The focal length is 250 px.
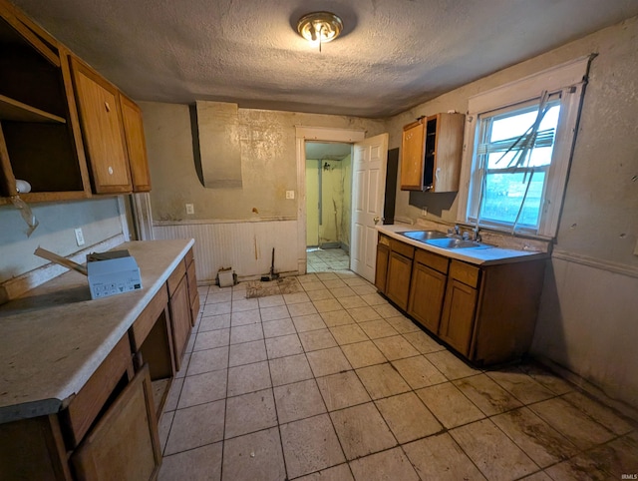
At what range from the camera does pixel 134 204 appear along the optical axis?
118 inches

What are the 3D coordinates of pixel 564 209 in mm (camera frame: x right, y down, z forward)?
(1734, -222, 1789)

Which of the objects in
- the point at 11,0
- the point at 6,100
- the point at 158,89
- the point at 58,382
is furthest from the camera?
the point at 158,89

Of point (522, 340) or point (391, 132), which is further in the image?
point (391, 132)

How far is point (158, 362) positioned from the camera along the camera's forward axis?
5.76ft

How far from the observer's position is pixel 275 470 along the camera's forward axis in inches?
49.2

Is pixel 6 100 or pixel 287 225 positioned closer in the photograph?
pixel 6 100

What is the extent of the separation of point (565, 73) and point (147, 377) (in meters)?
3.02

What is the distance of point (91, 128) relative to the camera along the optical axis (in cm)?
147

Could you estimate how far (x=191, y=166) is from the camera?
3.18 meters

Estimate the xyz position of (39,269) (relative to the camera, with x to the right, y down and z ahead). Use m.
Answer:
(-1.56, 0.16, 1.41)

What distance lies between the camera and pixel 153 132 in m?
3.02

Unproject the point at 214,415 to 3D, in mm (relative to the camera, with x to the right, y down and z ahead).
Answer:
(-633, 1064, 1541)

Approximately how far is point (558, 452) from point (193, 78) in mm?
3669

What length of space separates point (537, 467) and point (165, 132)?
13.8 ft

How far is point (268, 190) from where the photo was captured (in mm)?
3486

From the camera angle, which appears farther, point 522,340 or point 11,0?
point 522,340

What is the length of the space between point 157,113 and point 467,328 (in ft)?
12.7

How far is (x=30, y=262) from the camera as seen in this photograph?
1.37m

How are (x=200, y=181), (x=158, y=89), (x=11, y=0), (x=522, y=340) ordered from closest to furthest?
(x=11, y=0) → (x=522, y=340) → (x=158, y=89) → (x=200, y=181)

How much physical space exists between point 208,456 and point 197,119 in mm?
3154

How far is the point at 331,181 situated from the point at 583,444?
483 cm

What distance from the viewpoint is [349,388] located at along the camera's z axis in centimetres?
174
